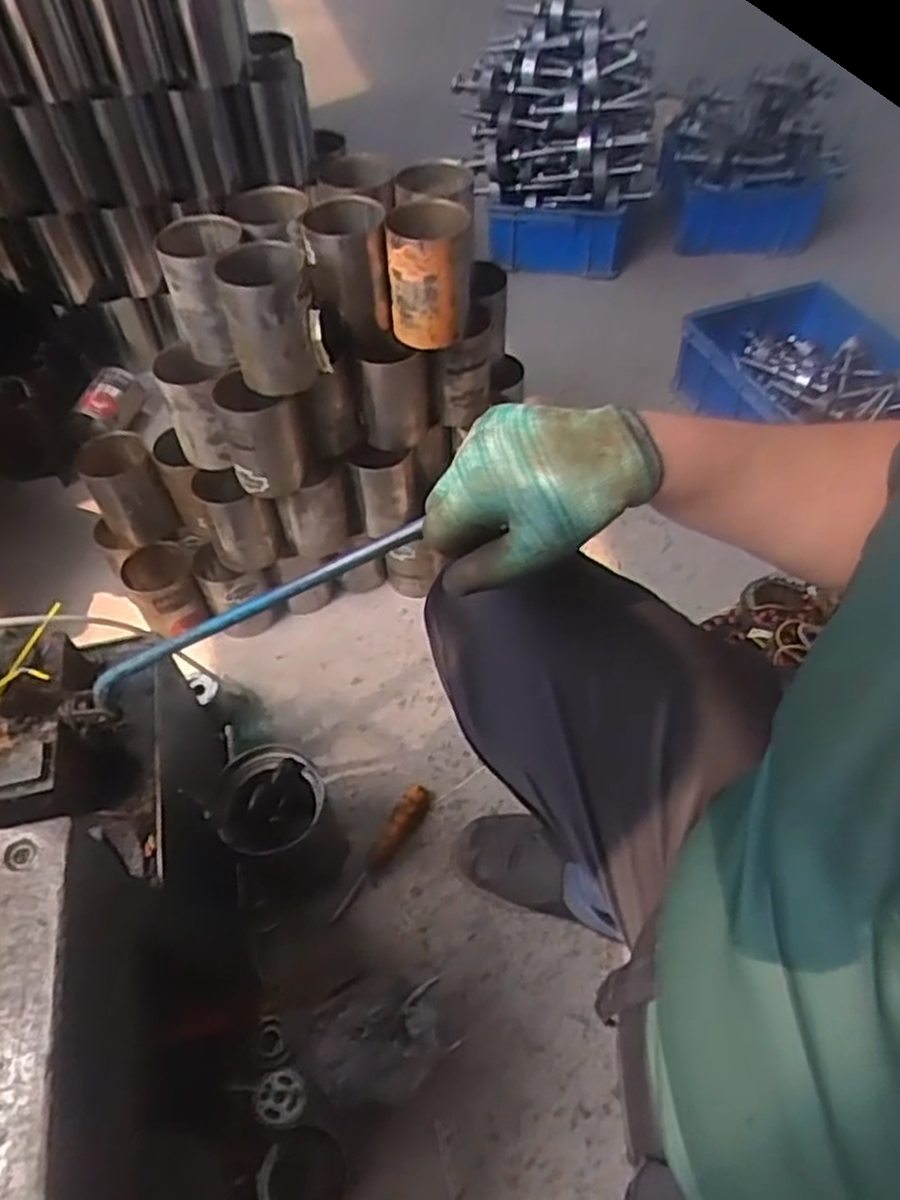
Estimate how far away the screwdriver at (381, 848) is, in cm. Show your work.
Edges: (416, 784), (338, 921)
True size parallel to the image plane ~ 18.8 cm
Size in pixels = sqrt((416 - 338)**2 + (921 - 784)**2) = 158 px
Focal length ~ 760 px
Depth = focal length * true size / size in pixels = 760 * 18.8 / 158 = 90.4 cm
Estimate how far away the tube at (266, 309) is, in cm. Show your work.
Edges: (254, 241), (280, 398)
True size parallel to the image plane ~ 17.3 cm
Size in pixels = sqrt((280 - 254)**2 + (398 - 241)**2) = 159 px
Depth = focal length * true size / size in pixels = 760 * 17.3 / 159 = 82.7 cm
